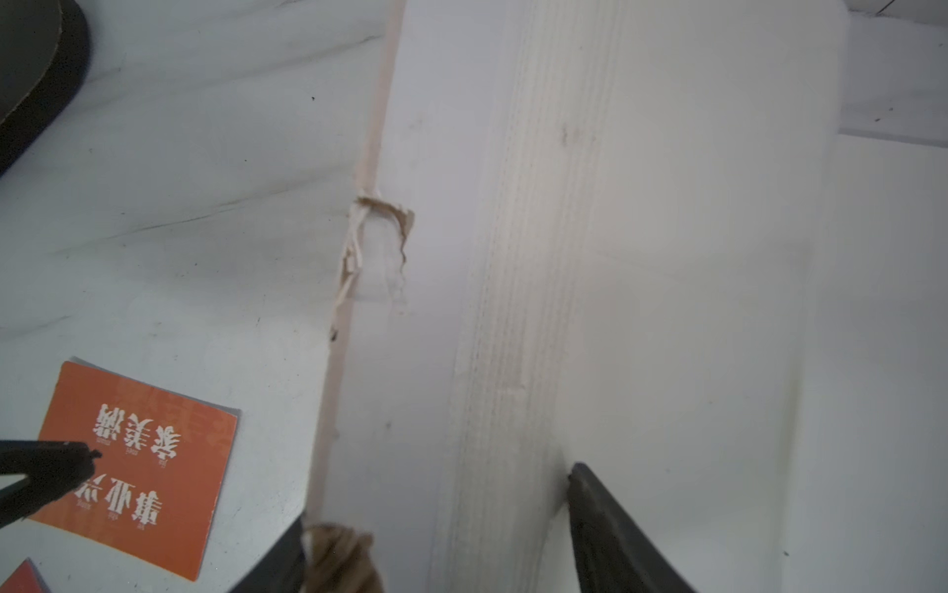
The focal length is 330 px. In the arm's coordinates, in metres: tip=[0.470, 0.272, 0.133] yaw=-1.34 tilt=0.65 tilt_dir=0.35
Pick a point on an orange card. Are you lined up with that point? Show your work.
Orange card: pixel (143, 507)
Spot straight below the gripper: (478, 420)
Error right in the image: about -0.223 m
Error up in the image: about -0.057 m
Image right, in the arm's axes = (cos(yaw), sin(yaw)) = (cos(-1.34), sin(-1.34)) = (0.229, -0.973)
Image up, in the arm's axes = (-sin(yaw), cos(yaw)) = (0.973, 0.229)
Move = error right * image right + error up * image up = -0.223 * (0.229, -0.973) + (-0.057) * (0.973, 0.229) = (-0.107, 0.204) m
Goal = tip + move = (0.470, 0.272) + (-0.107, 0.204) = (0.363, 0.476) m
Distance to move = sqrt((-0.107)^2 + 0.204^2) = 0.230 m
Lined up (within 0.02 m)? 0.230 >= 0.02, so no
